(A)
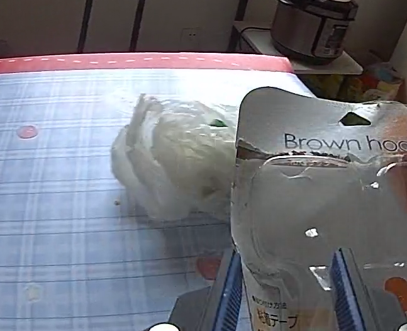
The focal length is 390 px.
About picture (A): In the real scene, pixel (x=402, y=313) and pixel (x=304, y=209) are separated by 2.6 in, point to point.
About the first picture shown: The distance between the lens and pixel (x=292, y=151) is 6.3 in.
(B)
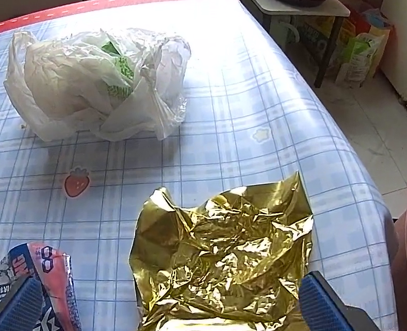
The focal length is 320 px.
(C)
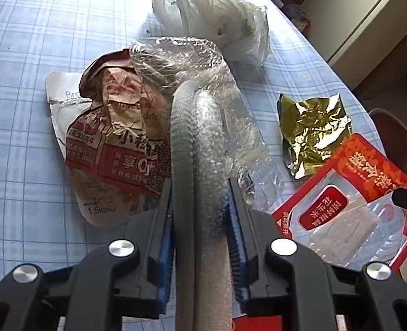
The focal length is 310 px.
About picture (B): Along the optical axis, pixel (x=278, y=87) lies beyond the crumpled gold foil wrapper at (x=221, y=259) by 3.6 in.
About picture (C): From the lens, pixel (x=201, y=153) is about 4.4 in away.
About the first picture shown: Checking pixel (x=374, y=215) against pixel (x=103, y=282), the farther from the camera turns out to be pixel (x=103, y=282).
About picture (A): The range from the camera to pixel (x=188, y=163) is 13.4 in.
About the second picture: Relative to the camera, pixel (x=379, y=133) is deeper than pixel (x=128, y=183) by 39.7 in.
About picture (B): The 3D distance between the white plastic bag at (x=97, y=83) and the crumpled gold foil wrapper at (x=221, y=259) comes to 7.0 in.
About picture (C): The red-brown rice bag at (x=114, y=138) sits 8.4 in from the camera.
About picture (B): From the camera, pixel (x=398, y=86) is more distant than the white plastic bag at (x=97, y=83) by 44.2 in.
